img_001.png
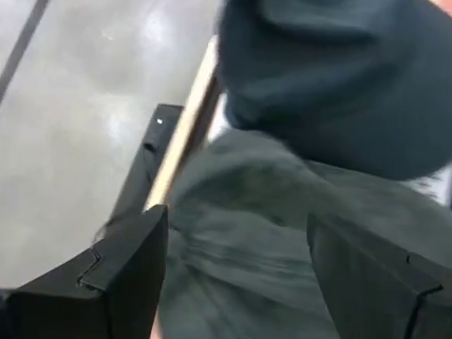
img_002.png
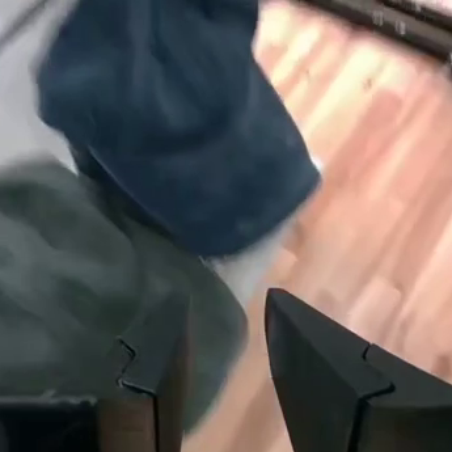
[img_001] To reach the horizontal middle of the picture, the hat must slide left.
